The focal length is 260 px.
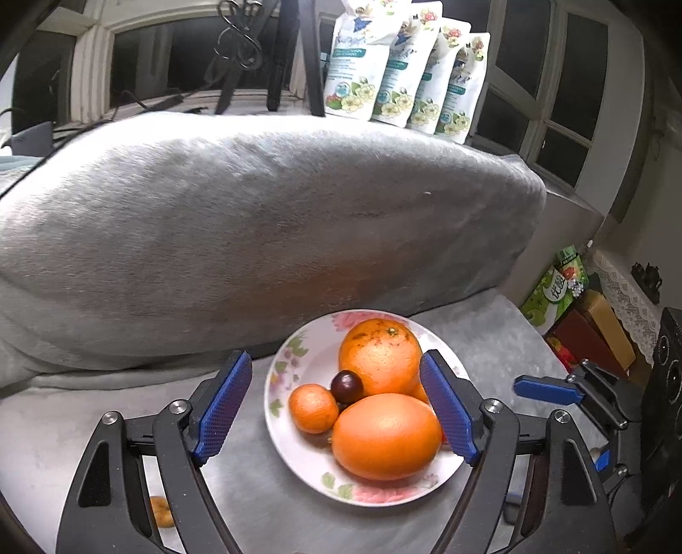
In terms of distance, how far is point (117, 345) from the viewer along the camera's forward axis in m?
0.14

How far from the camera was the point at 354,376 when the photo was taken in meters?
0.18

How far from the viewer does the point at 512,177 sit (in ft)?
0.75

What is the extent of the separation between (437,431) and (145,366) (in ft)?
0.79

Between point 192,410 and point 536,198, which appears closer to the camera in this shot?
point 192,410

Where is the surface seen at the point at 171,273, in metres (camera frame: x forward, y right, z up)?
(0.125, -0.092, 0.005)

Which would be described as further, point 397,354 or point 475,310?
point 475,310

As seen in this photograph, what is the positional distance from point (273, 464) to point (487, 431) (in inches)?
6.41

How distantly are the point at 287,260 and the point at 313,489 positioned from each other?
168 millimetres

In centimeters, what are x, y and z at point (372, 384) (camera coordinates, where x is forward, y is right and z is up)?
(18.0, 2.6, -7.4)

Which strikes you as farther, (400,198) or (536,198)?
(536,198)

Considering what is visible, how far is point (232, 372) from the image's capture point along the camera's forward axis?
0.321 ft

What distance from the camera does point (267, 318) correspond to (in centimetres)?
19.2

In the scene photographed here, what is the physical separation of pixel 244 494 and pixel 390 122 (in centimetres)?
45.1

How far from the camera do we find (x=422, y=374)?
115 mm

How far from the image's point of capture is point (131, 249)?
10.5 cm

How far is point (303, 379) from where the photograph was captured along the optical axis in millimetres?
206

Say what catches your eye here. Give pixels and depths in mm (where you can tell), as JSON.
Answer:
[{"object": "green pack", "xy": [563, 281]}, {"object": "plum", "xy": [348, 387], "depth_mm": 172}, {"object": "small orange fruit", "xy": [162, 512]}]
